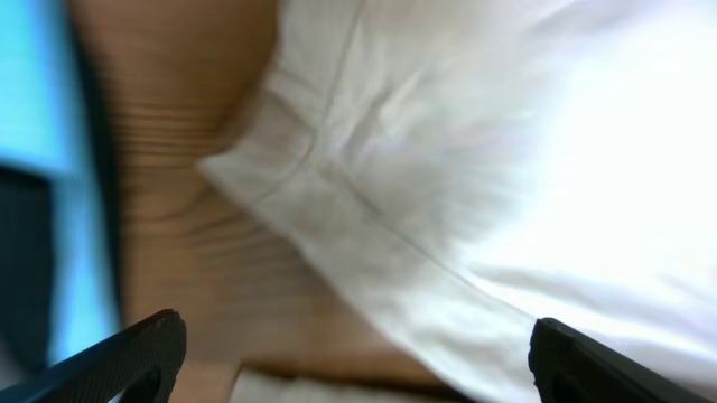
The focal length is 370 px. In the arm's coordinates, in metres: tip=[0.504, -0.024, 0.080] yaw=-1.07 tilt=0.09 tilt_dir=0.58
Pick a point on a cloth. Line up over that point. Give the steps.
Cloth: pixel (472, 157)
Where the gripper would land: (359, 210)
Error right in the image ~ 0.050 m
Error up in the image ~ 0.026 m
Image right, in the arm's axes = (cos(yaw), sin(yaw)) = (cos(-1.07), sin(-1.07)) = (0.480, -0.877)
Image up, in the arm's axes = (-sin(yaw), cos(yaw)) = (0.877, 0.480)
Move = error right * image right + error up * image up = 0.050 * (0.480, -0.877) + 0.026 * (0.877, 0.480) = (0.047, -0.031) m
New position = tip + move = (0.504, -0.024) + (0.047, -0.031) = (0.551, -0.055) m
Length of the move = sqrt(0.047**2 + (-0.031)**2) = 0.056 m
Already lined up (within 0.02 m)? 0.056 >= 0.02, so no
